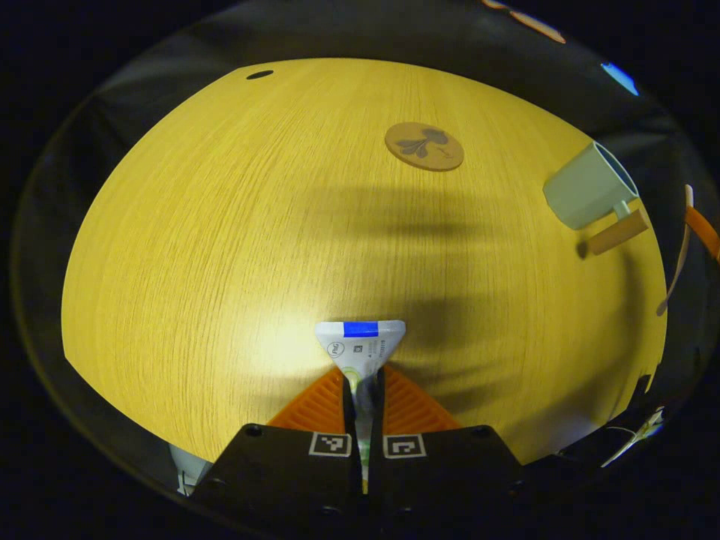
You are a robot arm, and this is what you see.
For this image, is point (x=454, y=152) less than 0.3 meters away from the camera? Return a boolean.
True
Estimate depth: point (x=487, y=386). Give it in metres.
Its depth is about 0.137 meters.
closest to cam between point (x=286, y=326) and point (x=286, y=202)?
Point (x=286, y=326) is in front.
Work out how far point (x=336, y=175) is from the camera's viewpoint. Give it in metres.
Somewhere near 0.178 meters.
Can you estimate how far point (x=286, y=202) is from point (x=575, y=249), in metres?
About 0.289 meters.
